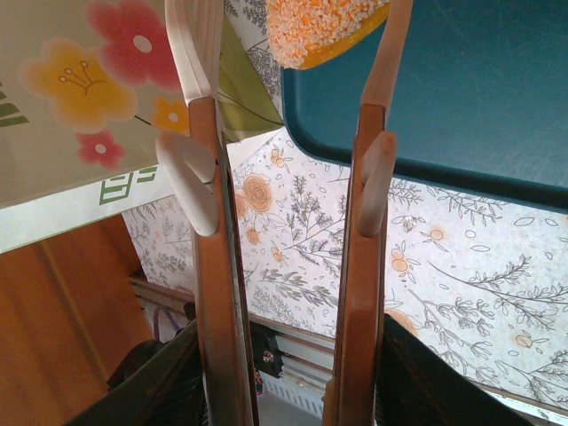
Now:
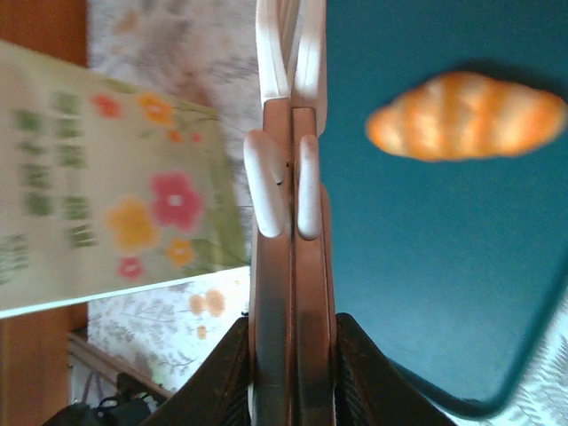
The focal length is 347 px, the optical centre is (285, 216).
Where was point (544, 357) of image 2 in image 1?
out of view
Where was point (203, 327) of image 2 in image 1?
[253, 230]
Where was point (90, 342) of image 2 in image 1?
[149, 281]
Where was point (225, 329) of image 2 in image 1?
[279, 223]
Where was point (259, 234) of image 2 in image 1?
moved
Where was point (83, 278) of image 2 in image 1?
[21, 172]
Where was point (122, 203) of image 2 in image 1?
[54, 55]
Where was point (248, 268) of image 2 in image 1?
[283, 132]
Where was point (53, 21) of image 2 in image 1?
out of view
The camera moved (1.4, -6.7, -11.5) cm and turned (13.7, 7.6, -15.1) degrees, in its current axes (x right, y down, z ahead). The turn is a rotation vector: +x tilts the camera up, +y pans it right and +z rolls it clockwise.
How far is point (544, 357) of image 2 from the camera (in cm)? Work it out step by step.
Match in image 1: out of view, so can't triangulate
Estimated depth ≈ 24.6 cm
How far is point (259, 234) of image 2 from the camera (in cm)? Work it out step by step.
Match in image 1: it moved, so can't triangulate
Estimated depth ≈ 8.6 cm
